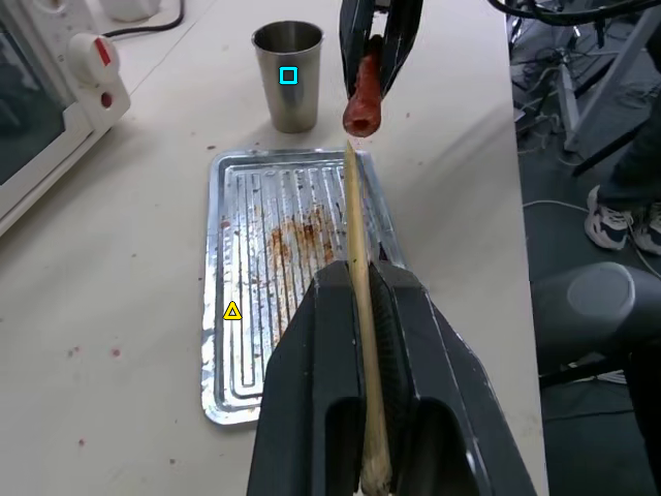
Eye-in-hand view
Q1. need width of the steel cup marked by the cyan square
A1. Approximately 2.0 inches.

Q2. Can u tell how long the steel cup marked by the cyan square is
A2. Approximately 3.9 inches.

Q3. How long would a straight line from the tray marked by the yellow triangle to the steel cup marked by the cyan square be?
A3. Approximately 8.1 inches.

